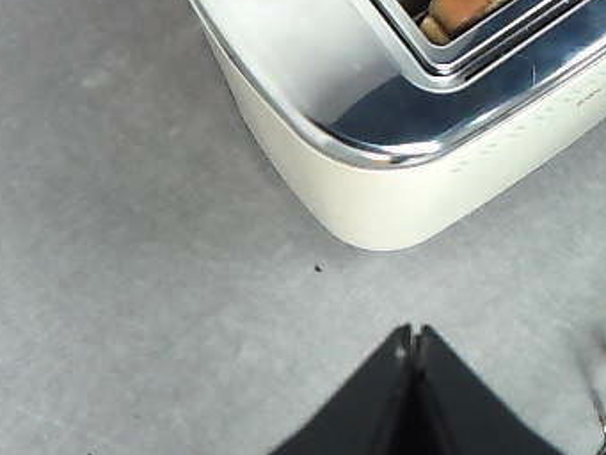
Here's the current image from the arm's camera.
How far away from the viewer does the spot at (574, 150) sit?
The camera is separated from the spot at (574, 150) by 0.451m.
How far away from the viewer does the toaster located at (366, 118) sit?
The camera is separated from the toaster located at (366, 118) by 0.270m.
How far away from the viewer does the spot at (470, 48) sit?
The camera is separated from the spot at (470, 48) by 0.270m.
